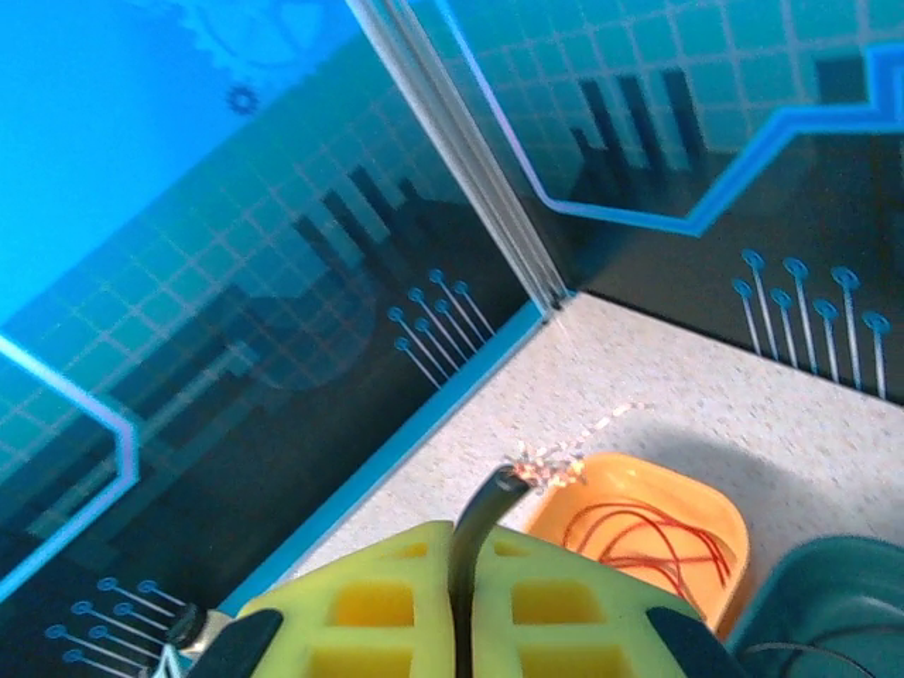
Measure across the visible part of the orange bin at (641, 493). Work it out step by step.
Real size ≈ 15.7 cm
Opposite edges: (572, 485), (748, 579)
Size in the image = sqrt((748 - 572)^2 + (579 - 485)^2) = 200 px
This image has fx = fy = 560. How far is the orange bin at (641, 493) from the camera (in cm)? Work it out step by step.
Depth = focal length * real size / size in the image = 560 * 15.7 / 200 = 44.0 cm
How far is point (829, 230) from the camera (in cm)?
38.2
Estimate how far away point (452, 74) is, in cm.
60.7
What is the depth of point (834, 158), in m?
0.343
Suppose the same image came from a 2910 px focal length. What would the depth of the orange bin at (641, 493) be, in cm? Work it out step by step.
Depth = focal length * real size / size in the image = 2910 * 15.7 / 200 = 228.4 cm
